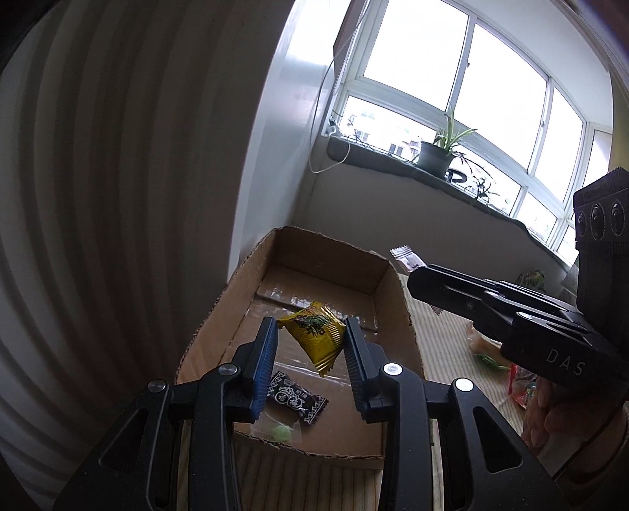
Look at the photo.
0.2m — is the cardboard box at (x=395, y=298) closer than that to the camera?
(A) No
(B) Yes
A

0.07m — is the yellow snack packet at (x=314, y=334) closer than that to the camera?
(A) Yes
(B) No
B

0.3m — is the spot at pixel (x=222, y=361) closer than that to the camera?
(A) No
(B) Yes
B

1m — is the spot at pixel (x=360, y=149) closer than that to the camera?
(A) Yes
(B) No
A

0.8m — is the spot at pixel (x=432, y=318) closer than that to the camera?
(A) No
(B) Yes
B

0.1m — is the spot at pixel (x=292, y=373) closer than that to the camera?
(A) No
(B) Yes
A

